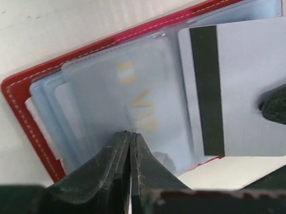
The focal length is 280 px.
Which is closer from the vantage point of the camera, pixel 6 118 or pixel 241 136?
pixel 6 118

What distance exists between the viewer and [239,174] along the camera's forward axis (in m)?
0.220

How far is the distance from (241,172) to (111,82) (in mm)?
140

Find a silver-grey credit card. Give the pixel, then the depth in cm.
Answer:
(241,95), 15.1 cm

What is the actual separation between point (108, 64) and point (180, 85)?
44 mm

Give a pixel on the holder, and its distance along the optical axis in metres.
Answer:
(21, 92), 0.132 metres

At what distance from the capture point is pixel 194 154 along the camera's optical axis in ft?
0.598

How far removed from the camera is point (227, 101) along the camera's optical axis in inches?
6.10

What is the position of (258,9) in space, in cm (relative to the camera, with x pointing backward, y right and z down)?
(-15.3, 6.5, -5.5)

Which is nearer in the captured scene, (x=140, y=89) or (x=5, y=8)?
(x=5, y=8)

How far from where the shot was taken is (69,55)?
0.136 m

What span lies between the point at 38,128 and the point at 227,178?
0.150 m

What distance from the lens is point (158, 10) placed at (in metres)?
0.142

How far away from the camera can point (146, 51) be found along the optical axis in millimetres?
142

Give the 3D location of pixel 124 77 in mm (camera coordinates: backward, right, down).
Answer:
(-142, -10, -15)

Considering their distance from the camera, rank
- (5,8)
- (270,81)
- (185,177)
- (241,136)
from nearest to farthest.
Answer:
(5,8), (270,81), (241,136), (185,177)

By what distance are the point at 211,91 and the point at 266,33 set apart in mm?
41

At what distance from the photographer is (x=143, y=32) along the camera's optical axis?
0.142m

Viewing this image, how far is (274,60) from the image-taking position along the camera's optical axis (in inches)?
5.39
